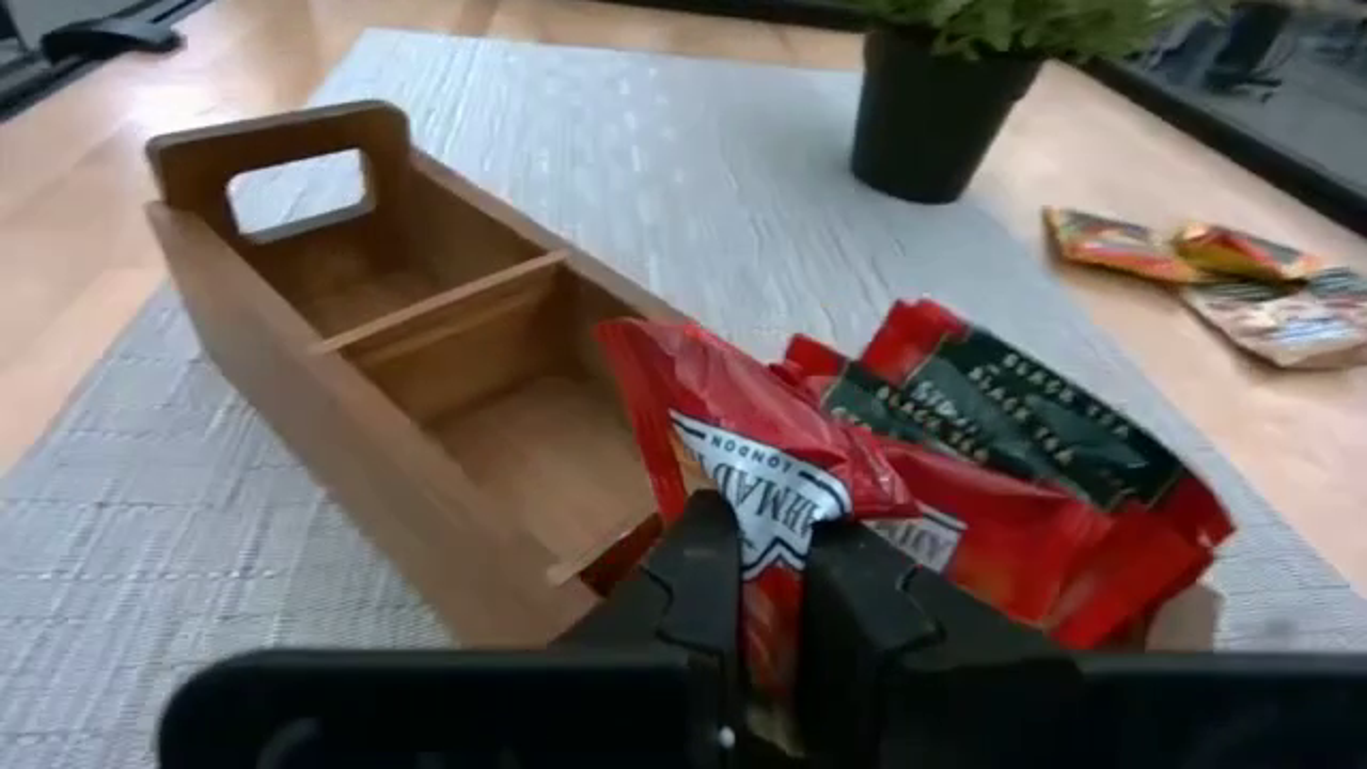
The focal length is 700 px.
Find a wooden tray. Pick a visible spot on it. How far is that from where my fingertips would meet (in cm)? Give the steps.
Where the fingertips would meet: pixel (757, 505), depth ≈ 10.9 cm
Wooden tray: pixel (396, 317), depth ≈ 15.9 cm
Ahead = object depth − fingertip depth = 15.9 − 10.9 = 5.0 cm
Right of the fingertips ≈ -7.8 cm
Down from the fingertips ≈ -3.4 cm
Total distance = √(ahead² + right² + down²) = √(5.0² + (-7.8)² + (-3.4)²) = 9.9 cm
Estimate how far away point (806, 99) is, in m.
0.476
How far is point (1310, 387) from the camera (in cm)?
28.0
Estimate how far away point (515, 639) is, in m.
0.128
